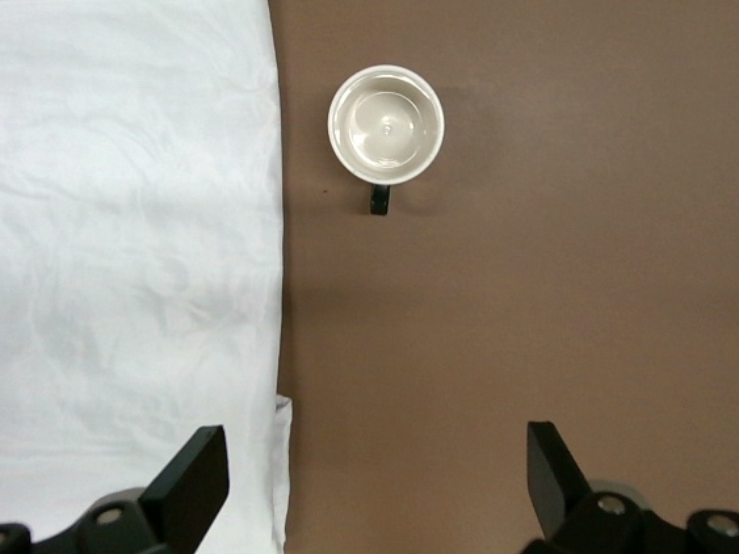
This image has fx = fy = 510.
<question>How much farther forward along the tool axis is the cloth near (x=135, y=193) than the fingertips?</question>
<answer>Approximately 34.8 centimetres.</answer>
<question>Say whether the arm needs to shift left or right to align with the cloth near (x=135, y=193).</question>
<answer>Left.</answer>
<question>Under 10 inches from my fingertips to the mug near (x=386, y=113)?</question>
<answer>No.</answer>
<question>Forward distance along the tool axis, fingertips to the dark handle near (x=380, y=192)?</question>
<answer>Approximately 30.9 centimetres.</answer>
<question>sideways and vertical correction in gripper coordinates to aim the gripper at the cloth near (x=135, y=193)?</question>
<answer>Left by 25.8 centimetres / up by 7.4 centimetres.</answer>
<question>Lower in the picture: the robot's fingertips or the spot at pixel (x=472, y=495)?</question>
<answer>The spot at pixel (x=472, y=495).</answer>
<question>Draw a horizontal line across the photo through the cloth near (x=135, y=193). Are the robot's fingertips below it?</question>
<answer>Yes.</answer>
